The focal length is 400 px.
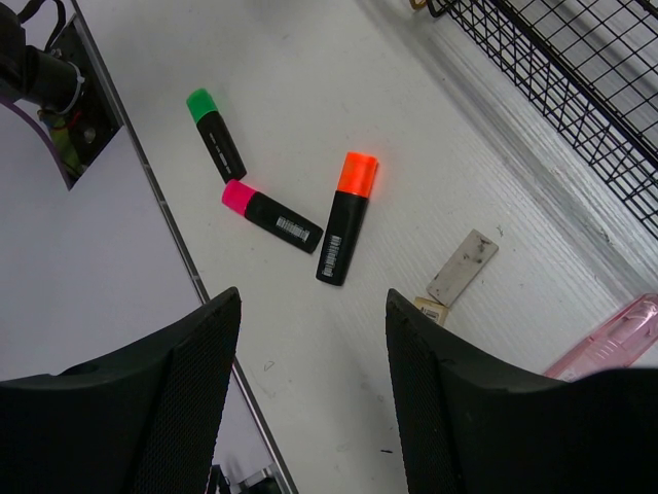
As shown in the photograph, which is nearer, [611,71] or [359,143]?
[611,71]

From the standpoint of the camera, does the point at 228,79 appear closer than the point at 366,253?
No

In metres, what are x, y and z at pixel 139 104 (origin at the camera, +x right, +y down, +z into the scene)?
(-0.221, -0.173, 0.465)

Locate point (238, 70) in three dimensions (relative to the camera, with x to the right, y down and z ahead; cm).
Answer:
(-9.1, -18.2, 39.9)

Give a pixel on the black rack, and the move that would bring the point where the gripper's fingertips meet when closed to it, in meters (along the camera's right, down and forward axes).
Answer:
[576,71], offset (0.168, -0.135, 0.111)

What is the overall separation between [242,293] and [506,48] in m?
0.289

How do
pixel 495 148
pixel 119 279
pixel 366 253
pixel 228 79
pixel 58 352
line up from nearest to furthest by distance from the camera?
pixel 495 148
pixel 366 253
pixel 228 79
pixel 119 279
pixel 58 352

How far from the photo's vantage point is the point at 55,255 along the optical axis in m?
0.518

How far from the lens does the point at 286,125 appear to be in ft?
1.203

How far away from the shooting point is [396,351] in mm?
123

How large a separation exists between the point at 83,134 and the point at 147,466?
1.776ft

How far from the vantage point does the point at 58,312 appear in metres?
0.504

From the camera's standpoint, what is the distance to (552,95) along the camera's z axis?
26.9cm

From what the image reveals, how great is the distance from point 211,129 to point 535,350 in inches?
13.15

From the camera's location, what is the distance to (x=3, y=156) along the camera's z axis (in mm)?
597

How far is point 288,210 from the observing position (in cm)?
34.5

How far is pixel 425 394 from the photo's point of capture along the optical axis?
0.088m

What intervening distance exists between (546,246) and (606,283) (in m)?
0.040
